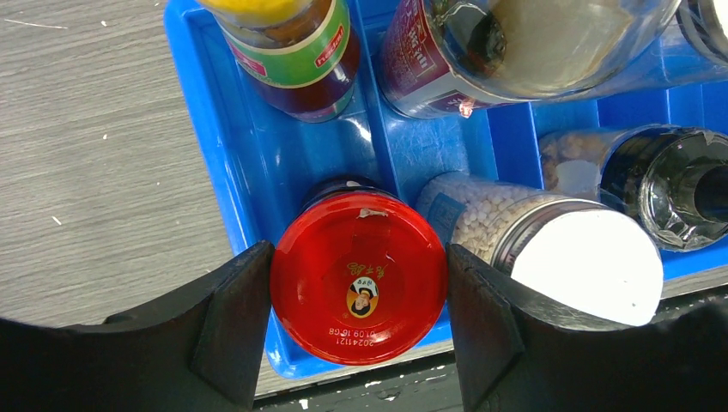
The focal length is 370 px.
I want to know how far the point at <564, 249> is from the point at <521, 144>.
A. 6.3 centimeters B. 11.9 centimeters
B
Which is closer to the camera if you compare the point at <521, 144> and the point at <271, 233>?
A. the point at <271, 233> B. the point at <521, 144>
B
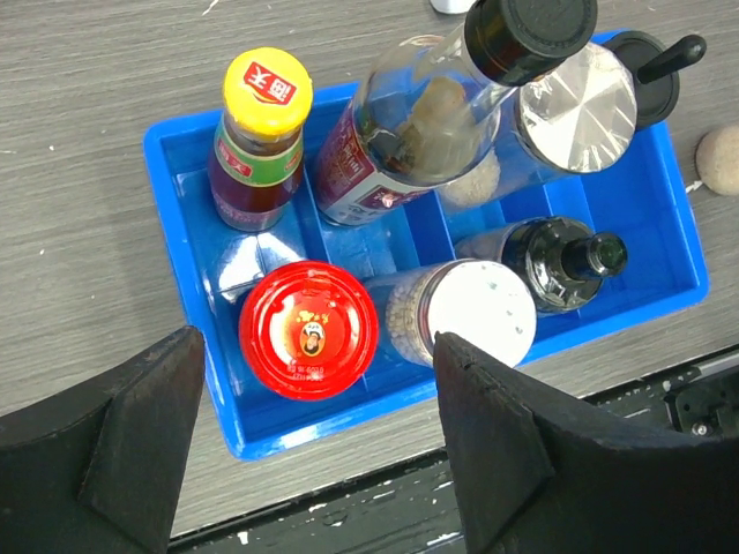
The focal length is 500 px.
I want to know how far the point at <181, 272> is from the point at <24, 495>.
A. 165.3 centimeters B. 43.8 centimeters C. 85.1 centimeters D. 22.6 centimeters
D
Which is closer to the camera if you compare the point at <505, 298> and the point at <349, 77>?
A. the point at <349, 77> B. the point at <505, 298>
B
